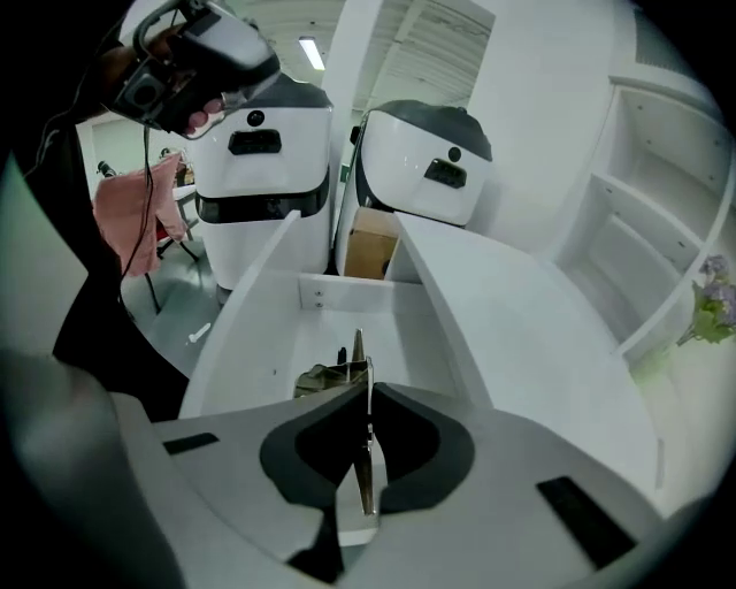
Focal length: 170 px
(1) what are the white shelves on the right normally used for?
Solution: They're normally used for storing or displaying things.
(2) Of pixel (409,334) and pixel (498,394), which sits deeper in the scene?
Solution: Pixel (409,334)
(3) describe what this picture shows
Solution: A fisheye view from a gripper over an open white drawer-like compartment with a crumpled olive-coloured item inside, two white and dark grey machines behind it, shelves and purple flowers on the right, and a person's hand with a device at upper left.
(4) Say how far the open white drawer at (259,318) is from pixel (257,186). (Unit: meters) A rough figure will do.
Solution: 0.57 metres
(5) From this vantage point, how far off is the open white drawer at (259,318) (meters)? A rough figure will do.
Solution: 0.14 metres
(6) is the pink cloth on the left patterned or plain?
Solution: The pink cloth looks plain, with no obvious pattern on it.
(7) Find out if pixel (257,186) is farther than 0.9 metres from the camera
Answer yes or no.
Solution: No
